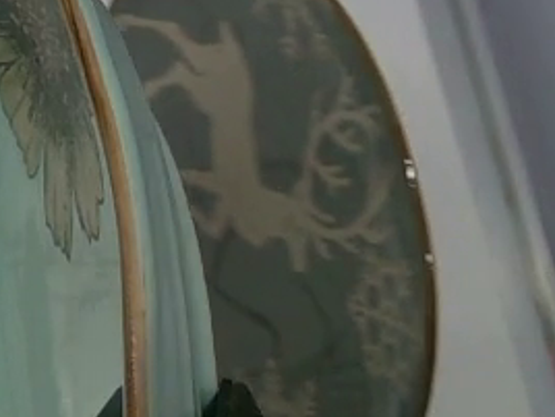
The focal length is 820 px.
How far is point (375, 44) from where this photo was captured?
470 mm

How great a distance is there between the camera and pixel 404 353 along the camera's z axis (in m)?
0.225

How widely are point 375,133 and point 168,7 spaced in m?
0.102

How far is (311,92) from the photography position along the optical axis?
0.814 ft

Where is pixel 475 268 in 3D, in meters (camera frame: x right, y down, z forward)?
(0.107, 0.033, 0.453)

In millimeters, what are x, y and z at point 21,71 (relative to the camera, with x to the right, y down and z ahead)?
(-70, -37, 224)

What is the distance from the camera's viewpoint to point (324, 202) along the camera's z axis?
0.253 metres

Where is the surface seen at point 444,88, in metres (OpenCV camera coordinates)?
(0.094, -0.068, 0.486)

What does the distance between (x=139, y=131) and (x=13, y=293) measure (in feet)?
0.432

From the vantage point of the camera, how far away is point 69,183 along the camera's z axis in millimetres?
217

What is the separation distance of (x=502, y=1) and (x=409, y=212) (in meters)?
0.336

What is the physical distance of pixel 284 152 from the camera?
268 mm

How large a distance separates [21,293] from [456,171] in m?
0.291

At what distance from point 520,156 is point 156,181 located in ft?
1.323

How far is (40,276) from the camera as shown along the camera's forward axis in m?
0.231

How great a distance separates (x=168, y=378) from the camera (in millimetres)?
115

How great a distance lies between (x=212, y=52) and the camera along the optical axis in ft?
0.918

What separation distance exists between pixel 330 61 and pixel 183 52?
0.238 ft
